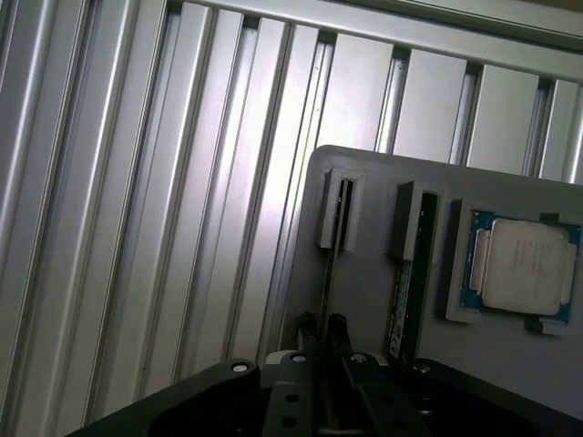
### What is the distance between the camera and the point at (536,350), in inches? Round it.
7 inches or so.

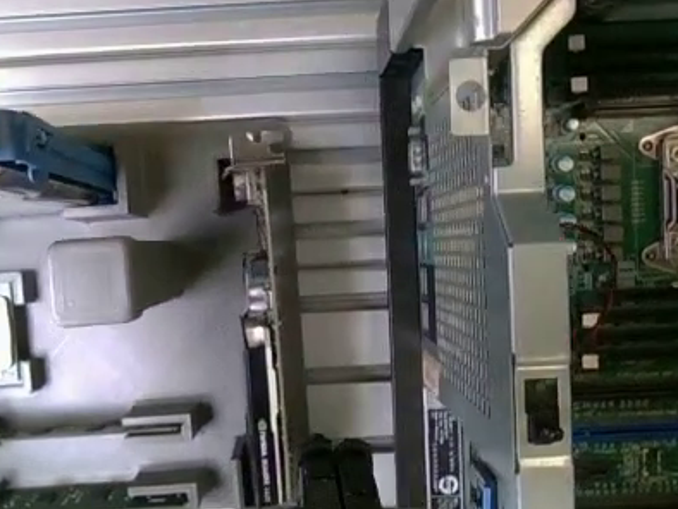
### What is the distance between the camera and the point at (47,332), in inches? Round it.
14 inches or so.

